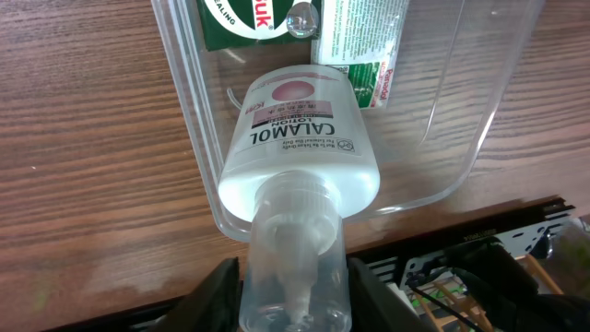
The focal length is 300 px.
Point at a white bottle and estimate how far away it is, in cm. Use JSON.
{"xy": [300, 180], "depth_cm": 10.1}
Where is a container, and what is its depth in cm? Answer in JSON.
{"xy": [466, 36], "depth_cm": 22.0}
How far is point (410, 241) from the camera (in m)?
0.355
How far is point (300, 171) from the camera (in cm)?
10.3
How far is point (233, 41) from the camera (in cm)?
15.6
